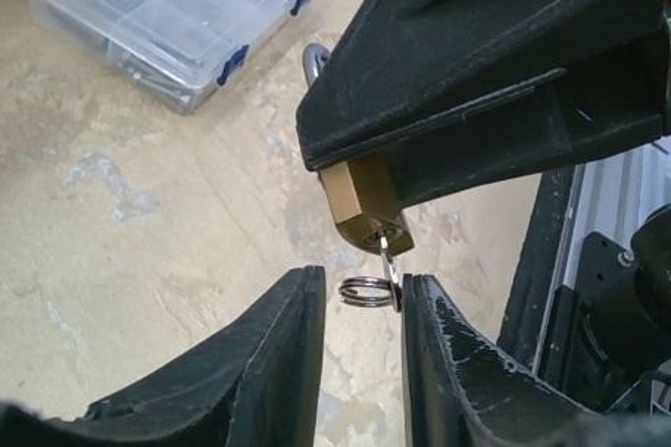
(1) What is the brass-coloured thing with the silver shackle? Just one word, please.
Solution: Padlock
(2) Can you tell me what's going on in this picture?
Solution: Black gripper fingers hold a key ring attached to a key in a brass padlock, which another black gripper is holding above a worn beige surface, with a clear plastic organizer box nearby.
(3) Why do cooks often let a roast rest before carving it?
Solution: Resting helps the meat hold on to its juices when it is sliced.
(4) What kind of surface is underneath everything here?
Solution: A worn, beige surface with pale patches
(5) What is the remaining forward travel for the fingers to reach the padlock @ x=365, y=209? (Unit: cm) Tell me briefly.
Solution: About 0.9 cm along the axis.
